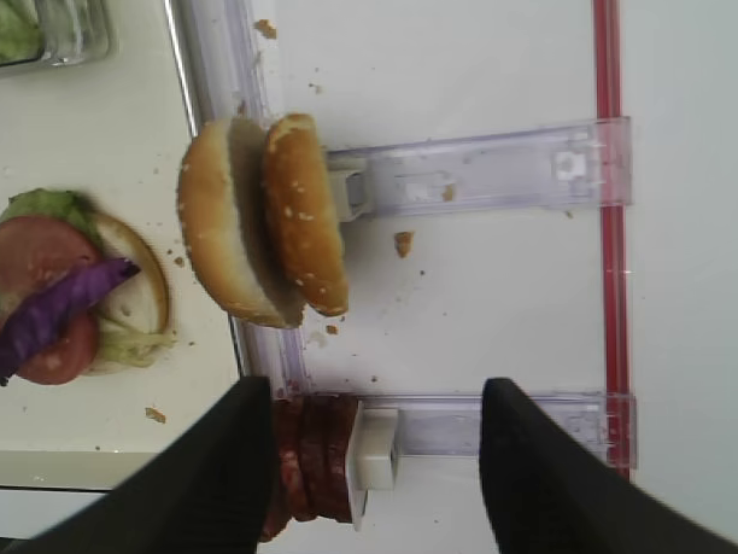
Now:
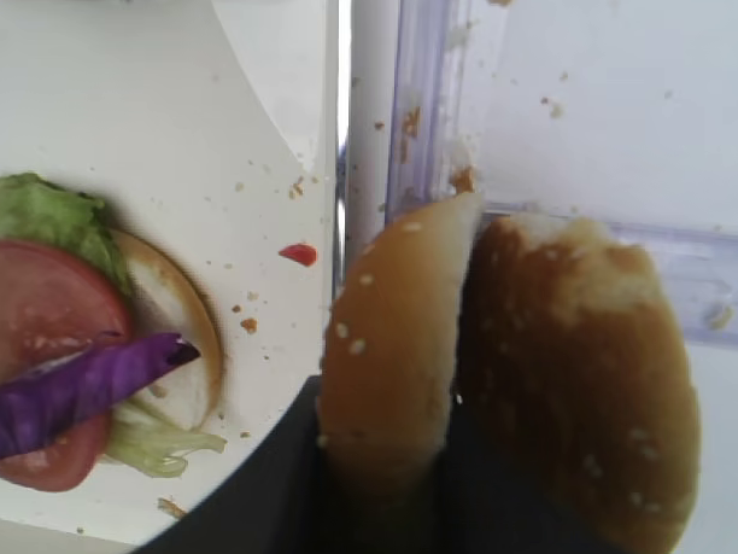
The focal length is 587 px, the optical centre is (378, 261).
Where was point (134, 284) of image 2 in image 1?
[101, 237]
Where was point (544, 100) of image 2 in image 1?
[310, 85]
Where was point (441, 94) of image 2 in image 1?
[255, 93]
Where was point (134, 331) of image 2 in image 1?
[100, 260]
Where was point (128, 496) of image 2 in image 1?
[125, 410]
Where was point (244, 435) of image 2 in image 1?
[191, 343]
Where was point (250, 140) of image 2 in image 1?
[157, 141]
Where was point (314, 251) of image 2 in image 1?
hidden
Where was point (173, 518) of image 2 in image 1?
[156, 422]
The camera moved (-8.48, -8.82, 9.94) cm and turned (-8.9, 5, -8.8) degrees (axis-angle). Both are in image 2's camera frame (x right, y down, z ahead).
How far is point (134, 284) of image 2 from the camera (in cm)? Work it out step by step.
In image 1: (101, 237)
Lens distortion: small
Without the rotation = (101, 237) rotated by (8.9, -5, 8.8) degrees = (42, 91)
Parallax in y = 91 − 284 = -193 px
Pixels from centre = 91 − 261 = -170 px
Depth = (focal length × move down − pixels from centre × move ahead) / parallax = (587 × (-8.82) − (-170) × 9.94) / (-193) = (-5177.34 − (-1689.8)) / (-193) = -3487.54 / (-193) = 18.1 cm
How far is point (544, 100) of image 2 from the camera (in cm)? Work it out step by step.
In image 1: (310, 85)
Lens distortion: small
Without the rotation = (310, 85) rotated by (8.9, -5, 8.8) degrees = (289, -36)
Parallax in x = 289 − 544 = -255 px
Pixels from centre = 289 − 378 = -89 px
Depth = (focal length × move right − pixels from centre × move ahead) / parallax = (587 × (-8.48) − (-89) × 9.94) / (-255) = (-4977.76 − (-884.66)) / (-255) = -4093.1 / (-255) = 16.1 cm
